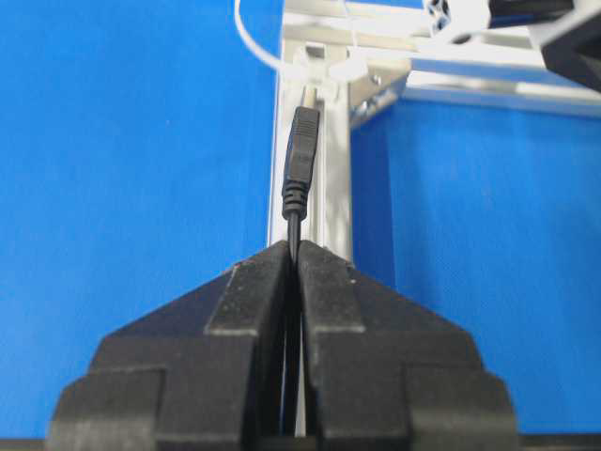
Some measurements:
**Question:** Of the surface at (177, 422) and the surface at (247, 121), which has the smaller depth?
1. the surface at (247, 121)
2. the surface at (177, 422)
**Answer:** 2

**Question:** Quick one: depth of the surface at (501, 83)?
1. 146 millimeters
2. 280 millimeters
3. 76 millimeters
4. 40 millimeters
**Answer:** 2

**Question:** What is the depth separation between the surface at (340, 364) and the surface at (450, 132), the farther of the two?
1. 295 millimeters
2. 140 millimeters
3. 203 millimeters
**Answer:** 3

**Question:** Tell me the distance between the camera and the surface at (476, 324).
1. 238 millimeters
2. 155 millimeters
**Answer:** 1

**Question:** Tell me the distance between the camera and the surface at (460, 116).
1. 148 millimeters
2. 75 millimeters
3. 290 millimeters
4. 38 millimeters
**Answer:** 3

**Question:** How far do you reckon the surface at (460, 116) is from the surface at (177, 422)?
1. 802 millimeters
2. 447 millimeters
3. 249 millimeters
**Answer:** 3

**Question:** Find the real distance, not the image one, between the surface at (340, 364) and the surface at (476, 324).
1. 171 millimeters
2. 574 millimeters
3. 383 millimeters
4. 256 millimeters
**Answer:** 1

